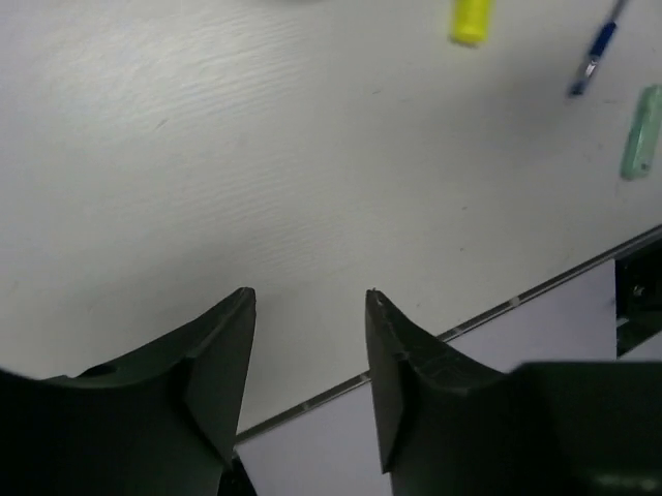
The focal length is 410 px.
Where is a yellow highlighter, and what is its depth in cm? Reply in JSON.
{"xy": [470, 26], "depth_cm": 28.7}
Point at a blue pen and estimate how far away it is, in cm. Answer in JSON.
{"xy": [587, 69], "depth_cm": 34.3}
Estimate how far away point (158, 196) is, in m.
0.25
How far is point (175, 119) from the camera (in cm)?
24.6
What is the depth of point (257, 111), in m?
0.26
